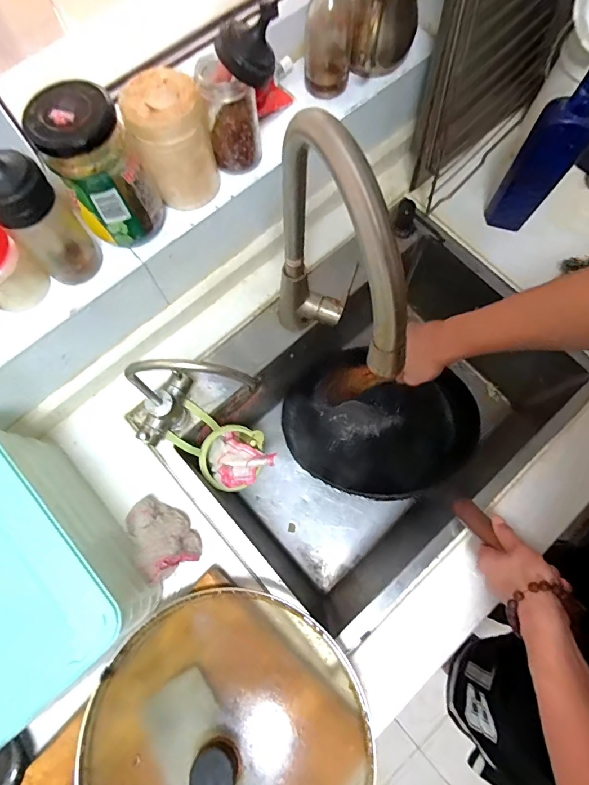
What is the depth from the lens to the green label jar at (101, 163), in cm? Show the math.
Edges: (46, 87), (150, 239)
Physical size parallel to the image plane ≈ 20.1 cm
Size in pixels = √((150 − 46)² + (239 − 87)²) = 184 px
Focal length ≈ 430 px
Distance = focal length × physical size ÷ size in pixels = 430 × 20.1 ÷ 184 = 47.0 cm
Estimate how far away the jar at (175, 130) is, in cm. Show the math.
Edges: (148, 69), (199, 208)
Physical size parallel to the image plane ≈ 17.1 cm
Size in pixels = √((199 − 148)² + (208 − 69)²) = 148 px
Distance = focal length × physical size ÷ size in pixels = 430 × 17.1 ÷ 148 = 49.7 cm
